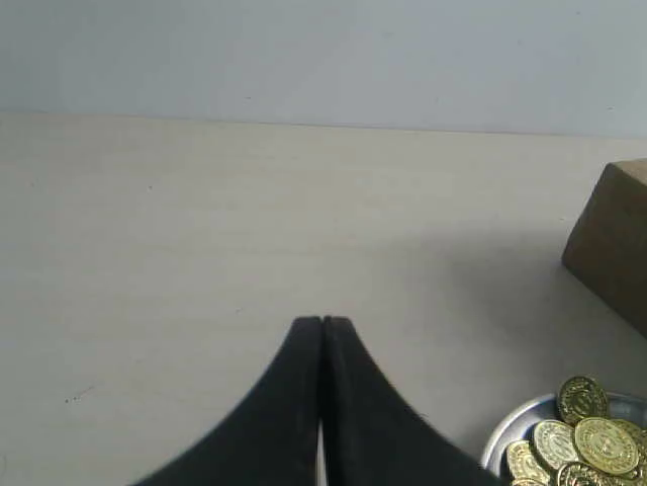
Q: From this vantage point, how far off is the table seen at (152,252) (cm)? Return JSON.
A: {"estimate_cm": 41.7}
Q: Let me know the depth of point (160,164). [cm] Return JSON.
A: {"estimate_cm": 54.0}
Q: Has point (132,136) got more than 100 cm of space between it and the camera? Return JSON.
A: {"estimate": false}
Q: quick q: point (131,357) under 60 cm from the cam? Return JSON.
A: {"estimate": true}
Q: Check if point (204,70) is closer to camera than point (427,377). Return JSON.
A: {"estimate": false}
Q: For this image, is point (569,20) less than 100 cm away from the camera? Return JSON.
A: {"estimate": true}
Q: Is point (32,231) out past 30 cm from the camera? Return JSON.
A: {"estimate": true}
